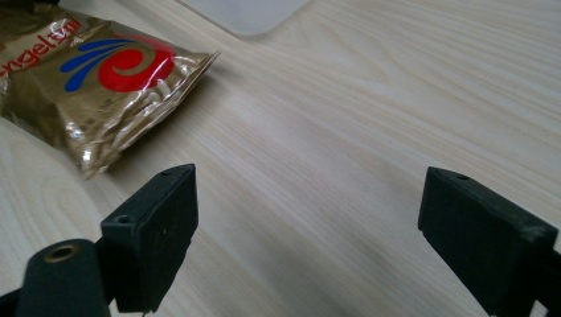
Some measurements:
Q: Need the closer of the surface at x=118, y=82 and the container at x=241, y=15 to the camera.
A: surface at x=118, y=82
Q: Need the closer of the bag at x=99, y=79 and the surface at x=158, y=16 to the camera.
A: bag at x=99, y=79
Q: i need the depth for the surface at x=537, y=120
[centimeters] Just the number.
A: 14.9
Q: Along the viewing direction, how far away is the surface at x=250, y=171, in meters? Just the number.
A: 0.149
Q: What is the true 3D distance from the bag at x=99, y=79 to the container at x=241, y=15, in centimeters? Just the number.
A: 10.4
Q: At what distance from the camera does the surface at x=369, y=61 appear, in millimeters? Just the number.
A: 178
